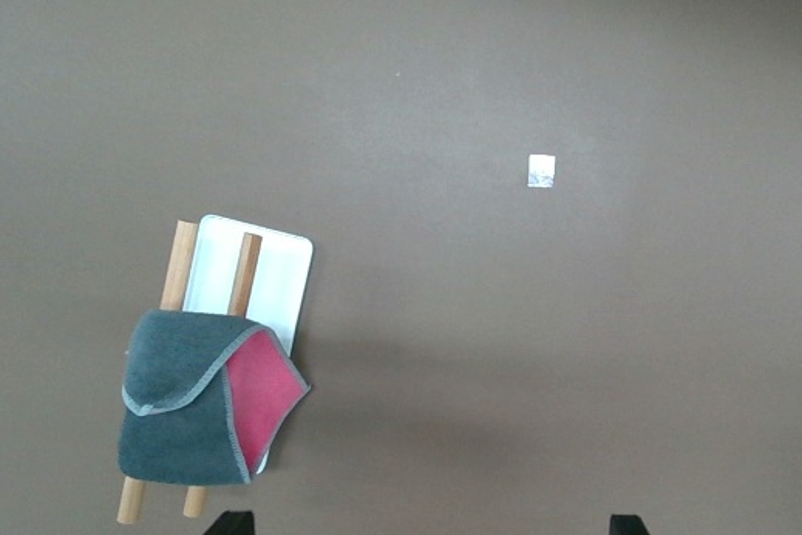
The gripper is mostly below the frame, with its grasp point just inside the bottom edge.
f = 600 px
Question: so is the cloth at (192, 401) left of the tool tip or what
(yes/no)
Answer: yes

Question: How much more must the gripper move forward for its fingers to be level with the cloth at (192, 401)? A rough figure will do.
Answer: ~0.28 meters

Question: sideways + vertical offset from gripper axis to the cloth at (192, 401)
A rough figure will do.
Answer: left 0.20 meters; down 0.04 meters

